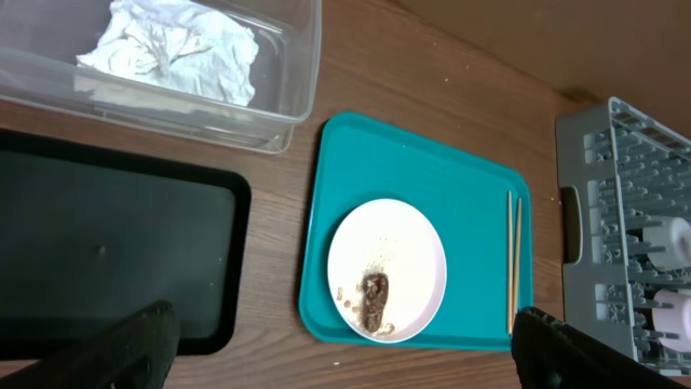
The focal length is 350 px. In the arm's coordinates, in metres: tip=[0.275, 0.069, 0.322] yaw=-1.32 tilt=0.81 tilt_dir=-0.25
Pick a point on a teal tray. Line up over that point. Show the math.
Teal tray: at (380, 162)
Spot straight below the gripper: (210, 287)
Gap right in the picture ≈ 0.217 m
Gap up in the picture ≈ 0.176 m
Picture right, in the arm's axes = (cos(yaw), sin(yaw)) = (cos(-1.32), sin(-1.32)) = (0.248, -0.969)
Picture up, in the arm's axes = (-sin(yaw), cos(yaw)) = (0.969, 0.248)
Move = gap right × picture right + gap up × picture up = 0.217 × (0.248, -0.969) + 0.176 × (0.969, 0.248) = (0.224, -0.167) m
Target = tip + move = (0.275, 0.069) + (0.224, -0.167) = (0.499, -0.098) m
Length of the move = √(0.224² + (-0.167)²) = 0.279 m
Lined up to begin with (within 0.02 m)? 0.279 ≥ 0.02, so no
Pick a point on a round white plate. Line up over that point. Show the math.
Round white plate: at (384, 236)
Spot straight below the gripper: (210, 287)
Gap right in the picture ≈ 0.219 m
Gap up in the picture ≈ 0.068 m
Picture right, in the arm's axes = (cos(yaw), sin(yaw)) = (cos(-1.32), sin(-1.32)) = (0.248, -0.969)
Picture up, in the arm's axes = (-sin(yaw), cos(yaw)) = (0.969, 0.248)
Move = gap right × picture right + gap up × picture up = 0.219 × (0.248, -0.969) + 0.068 × (0.969, 0.248) = (0.120, -0.195) m
Target = tip + move = (0.275, 0.069) + (0.120, -0.195) = (0.395, -0.126) m
Length of the move = √(0.120² + (-0.195)²) = 0.229 m
Lined up to begin with (within 0.02 m)? 0.229 ≥ 0.02, so no
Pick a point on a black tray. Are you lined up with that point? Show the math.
Black tray: at (123, 223)
Spot straight below the gripper: (210, 287)
Gap right in the picture ≈ -0.090 m
Gap up in the picture ≈ 0.062 m
Picture right, in the arm's axes = (cos(yaw), sin(yaw)) = (cos(-1.32), sin(-1.32)) = (0.248, -0.969)
Picture up, in the arm's axes = (-sin(yaw), cos(yaw)) = (0.969, 0.248)
Move = gap right × picture right + gap up × picture up = -0.090 × (0.248, -0.969) + 0.062 × (0.969, 0.248) = (0.038, 0.103) m
Target = tip + move = (0.275, 0.069) + (0.038, 0.103) = (0.313, 0.172) m
Length of the move = √(0.038² + 0.103²) = 0.110 m
Lined up (within 0.02 m)? 0.110 ≥ 0.02, so no
